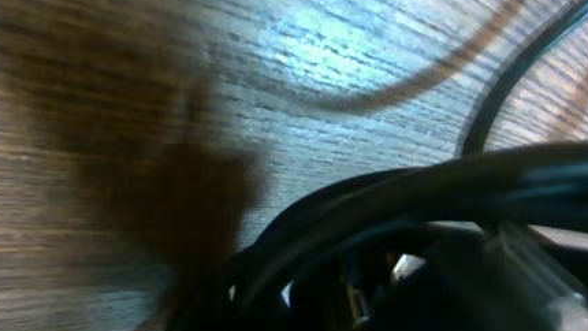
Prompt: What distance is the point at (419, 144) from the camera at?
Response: ~120 mm

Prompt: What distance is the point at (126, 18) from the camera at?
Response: ~61 mm

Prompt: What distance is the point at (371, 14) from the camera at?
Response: ~87 mm

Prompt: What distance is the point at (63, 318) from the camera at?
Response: ~81 mm

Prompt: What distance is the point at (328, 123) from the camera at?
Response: ~96 mm

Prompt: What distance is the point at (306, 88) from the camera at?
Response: ~87 mm

